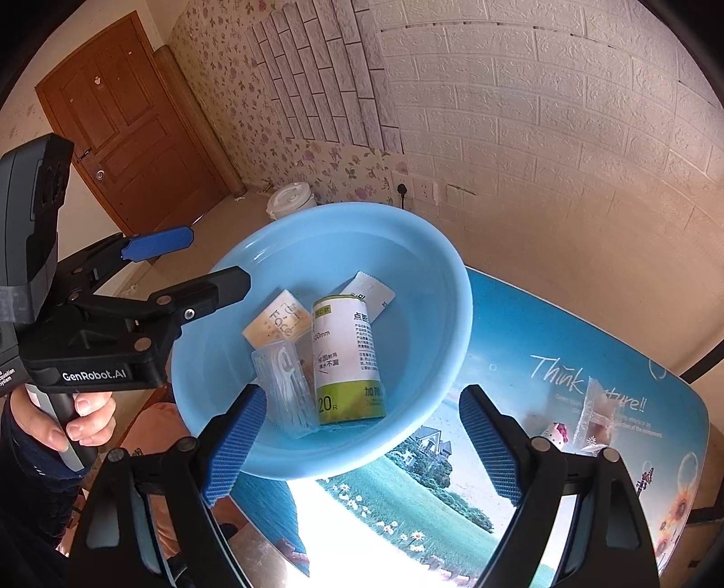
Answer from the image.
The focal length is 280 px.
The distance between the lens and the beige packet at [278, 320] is 26.1 cm.
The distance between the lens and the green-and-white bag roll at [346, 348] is 18.7 cm.
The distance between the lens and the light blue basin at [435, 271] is 21.6 cm.
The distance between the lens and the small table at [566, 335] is 23.4 cm.
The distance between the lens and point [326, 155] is 101.9 cm.
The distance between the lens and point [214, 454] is 6.7 cm.
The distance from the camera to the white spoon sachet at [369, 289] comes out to 30.2 cm.
